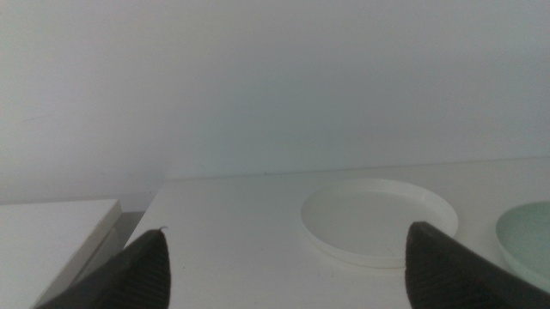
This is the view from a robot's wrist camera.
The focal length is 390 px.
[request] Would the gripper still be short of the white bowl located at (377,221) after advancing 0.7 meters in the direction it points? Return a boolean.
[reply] False
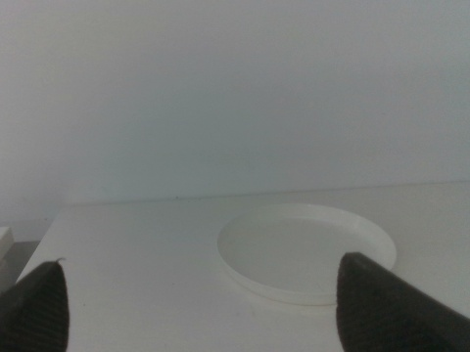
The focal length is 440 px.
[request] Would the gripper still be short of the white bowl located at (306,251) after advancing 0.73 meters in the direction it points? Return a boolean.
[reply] False
